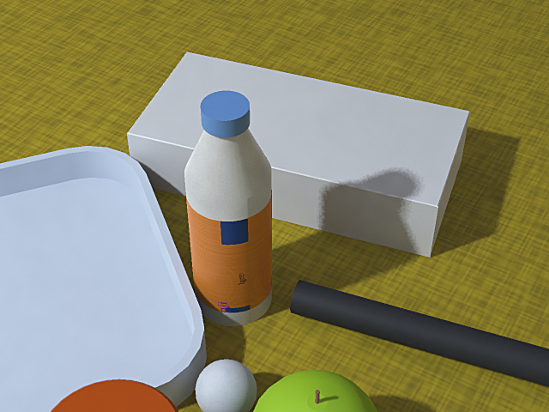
The distance between the lens and the box at <317, 149> is 28.9 inches.
The distance between the lens and the bottle at <230, 214> is 23.7 inches.
The distance between the lens and the surface at <355, 223> is 28.7 inches.
The distance between the lens and the ball at <226, 387> is 23.4 inches.
The distance between the lens and the surface at <254, 69> is 31.9 inches.
